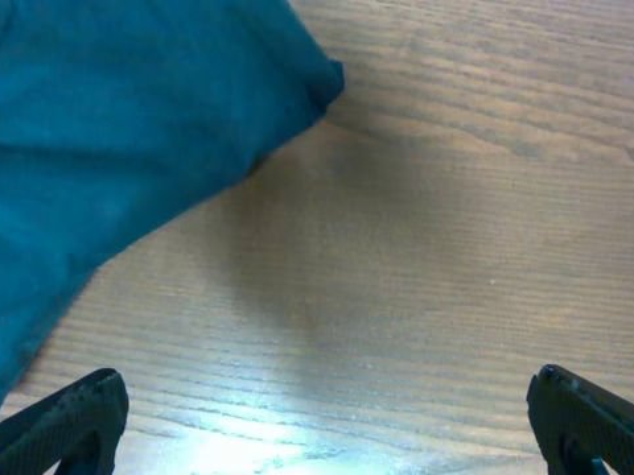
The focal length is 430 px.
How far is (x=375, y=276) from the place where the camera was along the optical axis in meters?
0.256

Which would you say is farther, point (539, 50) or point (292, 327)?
point (539, 50)

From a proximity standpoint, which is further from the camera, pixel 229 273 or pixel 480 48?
pixel 480 48

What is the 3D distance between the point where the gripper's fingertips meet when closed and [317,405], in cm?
15.7

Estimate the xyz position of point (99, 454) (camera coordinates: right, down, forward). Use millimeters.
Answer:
(-43, 44, 86)

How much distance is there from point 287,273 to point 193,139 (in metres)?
0.093

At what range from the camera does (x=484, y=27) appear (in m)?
0.292

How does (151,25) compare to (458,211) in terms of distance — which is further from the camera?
(458,211)

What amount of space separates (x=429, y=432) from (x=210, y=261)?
15.9 cm

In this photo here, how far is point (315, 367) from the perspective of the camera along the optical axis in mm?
244

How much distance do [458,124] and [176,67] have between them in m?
0.175

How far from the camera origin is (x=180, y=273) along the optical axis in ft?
0.827

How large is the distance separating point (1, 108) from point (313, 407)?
0.701ft

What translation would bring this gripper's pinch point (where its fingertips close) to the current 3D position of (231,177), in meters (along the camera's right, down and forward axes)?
(-0.044, -0.064, 0.121)

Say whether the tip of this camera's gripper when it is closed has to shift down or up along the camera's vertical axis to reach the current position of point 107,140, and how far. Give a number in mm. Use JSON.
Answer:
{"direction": "up", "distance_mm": 79}

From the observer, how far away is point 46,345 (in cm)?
24.2

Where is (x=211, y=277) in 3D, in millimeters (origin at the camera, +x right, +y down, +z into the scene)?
(-61, 24, 252)

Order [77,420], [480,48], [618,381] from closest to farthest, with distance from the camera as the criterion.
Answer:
1. [77,420]
2. [618,381]
3. [480,48]

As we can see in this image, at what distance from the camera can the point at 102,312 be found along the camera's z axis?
0.808 feet

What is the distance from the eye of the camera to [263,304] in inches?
9.86

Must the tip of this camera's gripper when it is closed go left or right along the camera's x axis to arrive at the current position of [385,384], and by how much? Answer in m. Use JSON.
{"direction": "right", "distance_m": 0.037}

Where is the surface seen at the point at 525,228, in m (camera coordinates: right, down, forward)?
(0.131, -0.005, 0.264)

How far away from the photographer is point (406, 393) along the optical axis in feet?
0.798

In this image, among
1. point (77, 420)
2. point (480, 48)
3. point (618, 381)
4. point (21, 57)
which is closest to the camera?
point (77, 420)

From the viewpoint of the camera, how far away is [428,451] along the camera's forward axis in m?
0.238

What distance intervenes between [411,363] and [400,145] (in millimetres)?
134

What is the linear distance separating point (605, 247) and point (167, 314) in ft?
0.889
